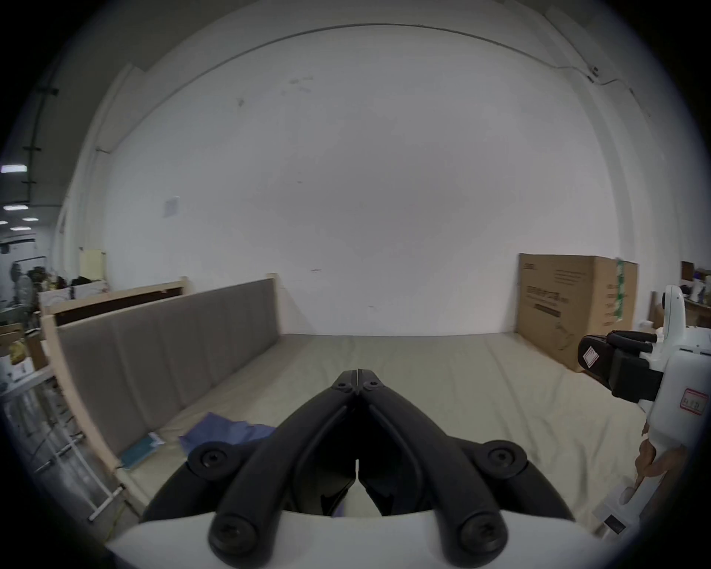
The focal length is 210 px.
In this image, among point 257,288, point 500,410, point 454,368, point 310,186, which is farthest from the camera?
point 310,186

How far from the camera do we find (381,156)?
106.9 centimetres

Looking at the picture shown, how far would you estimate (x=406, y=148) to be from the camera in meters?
1.042

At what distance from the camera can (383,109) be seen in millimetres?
1013

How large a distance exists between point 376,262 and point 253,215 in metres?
0.847

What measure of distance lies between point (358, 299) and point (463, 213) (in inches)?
30.90

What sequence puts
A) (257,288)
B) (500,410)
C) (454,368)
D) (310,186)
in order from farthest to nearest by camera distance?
(310,186), (257,288), (454,368), (500,410)

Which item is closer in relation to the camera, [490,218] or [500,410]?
[500,410]

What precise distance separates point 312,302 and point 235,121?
5.057 ft

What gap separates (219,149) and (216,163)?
122 millimetres

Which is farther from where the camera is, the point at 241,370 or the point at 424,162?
the point at 424,162

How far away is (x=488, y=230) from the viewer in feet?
3.444

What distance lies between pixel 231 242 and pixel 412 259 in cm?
117.4

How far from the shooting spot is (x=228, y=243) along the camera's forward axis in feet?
4.134

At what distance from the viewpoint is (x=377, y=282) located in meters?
1.173

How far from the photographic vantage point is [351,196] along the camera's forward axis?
1125mm

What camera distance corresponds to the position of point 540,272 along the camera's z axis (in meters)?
0.844

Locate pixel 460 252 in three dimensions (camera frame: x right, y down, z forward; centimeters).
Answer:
(59.5, -18.7, 109.1)

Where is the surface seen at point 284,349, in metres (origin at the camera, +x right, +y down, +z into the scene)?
(-0.368, 0.331, 1.026)

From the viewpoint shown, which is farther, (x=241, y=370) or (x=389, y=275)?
(x=389, y=275)

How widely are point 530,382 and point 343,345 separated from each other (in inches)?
34.98

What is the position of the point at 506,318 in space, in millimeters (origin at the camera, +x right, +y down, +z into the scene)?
(946, 204, 1097)

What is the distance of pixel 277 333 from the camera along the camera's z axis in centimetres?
117.0
